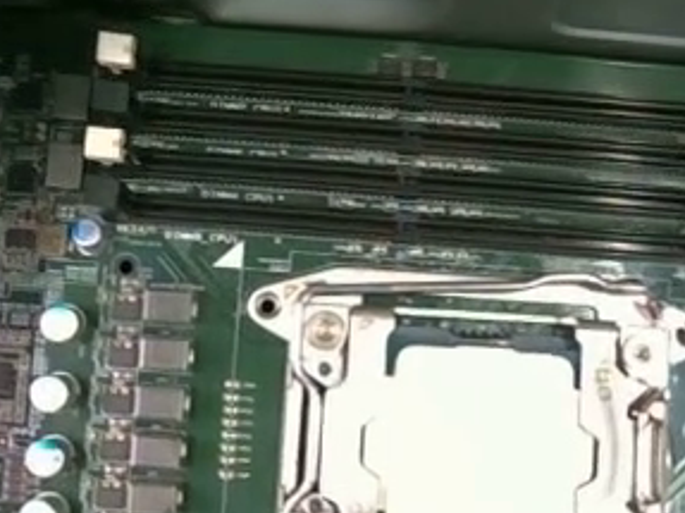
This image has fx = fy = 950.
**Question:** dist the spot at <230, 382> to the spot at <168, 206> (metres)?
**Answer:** approximately 0.041 m

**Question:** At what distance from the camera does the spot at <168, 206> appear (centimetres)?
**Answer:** approximately 20.8 cm

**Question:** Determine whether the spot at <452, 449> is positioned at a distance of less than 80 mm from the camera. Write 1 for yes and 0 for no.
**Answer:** 0

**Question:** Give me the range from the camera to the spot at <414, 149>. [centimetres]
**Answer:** approximately 21.5 cm

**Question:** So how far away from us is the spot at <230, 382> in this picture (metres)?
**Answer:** approximately 0.206 m

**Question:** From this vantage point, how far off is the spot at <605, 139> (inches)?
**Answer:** approximately 8.6 in

